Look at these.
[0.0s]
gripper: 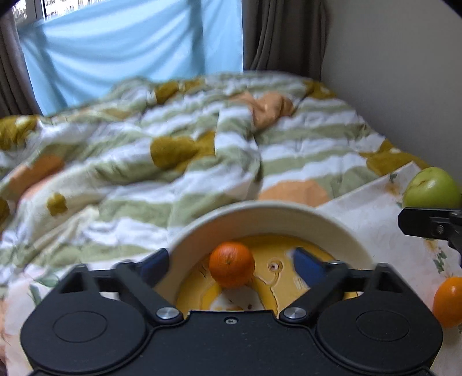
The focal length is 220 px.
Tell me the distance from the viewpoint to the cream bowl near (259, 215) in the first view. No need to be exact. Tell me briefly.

18 cm or so.

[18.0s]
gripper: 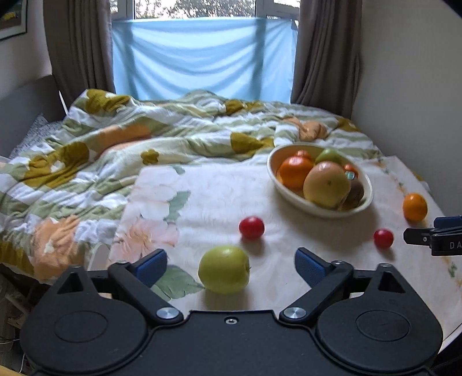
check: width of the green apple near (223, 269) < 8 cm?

yep

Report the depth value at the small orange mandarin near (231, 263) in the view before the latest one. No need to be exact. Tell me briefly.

Looks like 15 cm.

